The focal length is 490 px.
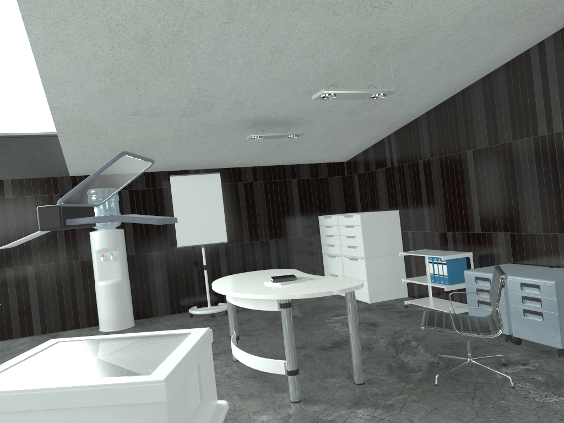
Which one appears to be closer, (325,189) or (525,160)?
(525,160)

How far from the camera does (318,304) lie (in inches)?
259

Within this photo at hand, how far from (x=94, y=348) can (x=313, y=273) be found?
610cm

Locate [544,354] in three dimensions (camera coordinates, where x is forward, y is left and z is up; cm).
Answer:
(381, -205, -112)

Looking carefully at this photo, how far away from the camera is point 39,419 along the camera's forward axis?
1.16 m

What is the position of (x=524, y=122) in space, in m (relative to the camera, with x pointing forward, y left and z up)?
(4.49, -2.23, 0.82)

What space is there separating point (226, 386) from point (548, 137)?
343 centimetres

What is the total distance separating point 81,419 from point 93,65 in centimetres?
302

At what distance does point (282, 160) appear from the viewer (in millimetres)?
7106

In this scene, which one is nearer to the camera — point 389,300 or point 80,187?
point 80,187

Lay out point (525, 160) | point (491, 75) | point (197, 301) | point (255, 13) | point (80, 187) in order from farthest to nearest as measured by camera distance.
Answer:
1. point (197, 301)
2. point (491, 75)
3. point (525, 160)
4. point (255, 13)
5. point (80, 187)

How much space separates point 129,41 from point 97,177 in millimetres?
2371

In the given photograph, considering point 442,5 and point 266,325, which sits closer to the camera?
point 442,5

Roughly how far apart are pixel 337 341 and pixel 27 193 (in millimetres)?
4284

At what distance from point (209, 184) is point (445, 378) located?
4.03m

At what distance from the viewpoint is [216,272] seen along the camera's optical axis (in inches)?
274

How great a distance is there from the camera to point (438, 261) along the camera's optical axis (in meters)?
5.31

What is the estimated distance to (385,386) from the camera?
3.45 metres

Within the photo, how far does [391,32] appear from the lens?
374cm

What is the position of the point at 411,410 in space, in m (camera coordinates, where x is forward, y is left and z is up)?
(3.04, -0.81, -1.24)

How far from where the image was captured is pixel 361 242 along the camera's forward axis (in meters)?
6.32

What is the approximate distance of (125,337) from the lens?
160 centimetres

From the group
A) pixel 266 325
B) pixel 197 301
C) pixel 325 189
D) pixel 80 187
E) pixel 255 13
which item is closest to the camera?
pixel 80 187
